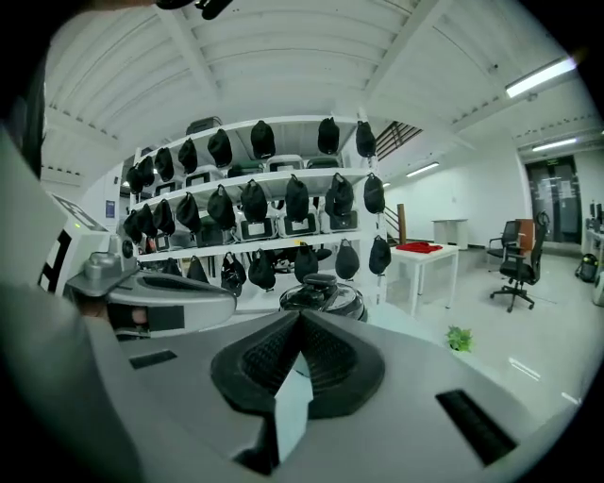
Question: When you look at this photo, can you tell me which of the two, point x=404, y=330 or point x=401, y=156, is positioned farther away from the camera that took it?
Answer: point x=401, y=156

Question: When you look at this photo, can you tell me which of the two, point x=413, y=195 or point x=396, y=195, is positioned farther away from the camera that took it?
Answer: point x=396, y=195

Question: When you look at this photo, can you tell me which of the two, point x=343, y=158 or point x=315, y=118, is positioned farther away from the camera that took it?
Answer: point x=343, y=158

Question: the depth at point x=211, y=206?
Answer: 71 centimeters

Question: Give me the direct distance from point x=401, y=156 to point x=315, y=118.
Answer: 420 centimeters

